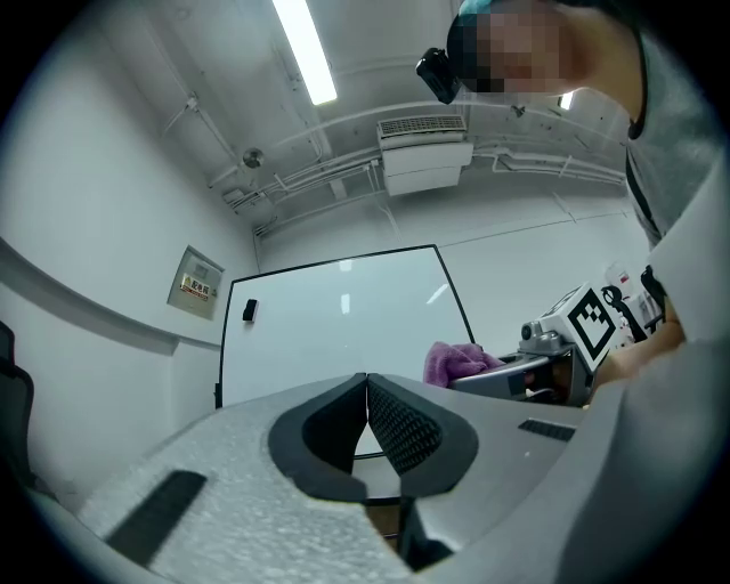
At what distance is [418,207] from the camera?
1942 millimetres

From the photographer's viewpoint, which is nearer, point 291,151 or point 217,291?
point 217,291

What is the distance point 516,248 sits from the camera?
1500 millimetres

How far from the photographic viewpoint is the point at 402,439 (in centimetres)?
6.5

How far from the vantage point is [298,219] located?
2.235m

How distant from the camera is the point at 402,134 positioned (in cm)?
126.7

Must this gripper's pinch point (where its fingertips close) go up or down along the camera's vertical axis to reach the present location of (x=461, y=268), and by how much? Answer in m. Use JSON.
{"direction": "up", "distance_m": 0.242}

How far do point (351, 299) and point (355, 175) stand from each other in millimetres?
1949

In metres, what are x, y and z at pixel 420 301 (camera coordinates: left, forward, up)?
(-0.256, 0.772, -0.067)

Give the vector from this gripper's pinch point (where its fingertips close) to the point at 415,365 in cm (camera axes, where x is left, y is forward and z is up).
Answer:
(-19.8, 53.7, -26.6)

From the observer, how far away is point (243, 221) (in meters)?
1.909

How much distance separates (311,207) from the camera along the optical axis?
7.280 feet

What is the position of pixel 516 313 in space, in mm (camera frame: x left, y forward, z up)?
(-1426, 1303, -244)

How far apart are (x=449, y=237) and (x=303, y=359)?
5.880ft

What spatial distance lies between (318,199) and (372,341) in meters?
2.153

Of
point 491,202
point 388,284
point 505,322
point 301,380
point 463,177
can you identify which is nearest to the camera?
point 301,380

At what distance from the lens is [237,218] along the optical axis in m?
1.813

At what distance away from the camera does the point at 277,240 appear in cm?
216.6

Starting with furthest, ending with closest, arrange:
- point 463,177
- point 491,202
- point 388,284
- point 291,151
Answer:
point 463,177 > point 491,202 > point 291,151 > point 388,284

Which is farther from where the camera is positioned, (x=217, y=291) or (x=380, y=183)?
(x=380, y=183)

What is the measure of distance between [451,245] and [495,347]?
1095 mm

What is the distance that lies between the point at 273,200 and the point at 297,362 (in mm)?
2072

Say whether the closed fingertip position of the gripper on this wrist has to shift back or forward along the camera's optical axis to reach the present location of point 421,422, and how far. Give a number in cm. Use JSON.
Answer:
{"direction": "back", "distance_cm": 4.8}

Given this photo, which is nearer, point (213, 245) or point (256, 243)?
point (213, 245)

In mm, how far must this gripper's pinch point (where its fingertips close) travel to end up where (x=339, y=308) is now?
684

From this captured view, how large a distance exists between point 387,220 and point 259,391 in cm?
196.8

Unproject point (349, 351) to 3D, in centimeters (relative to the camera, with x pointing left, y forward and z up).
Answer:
(6.4, 68.8, -27.0)
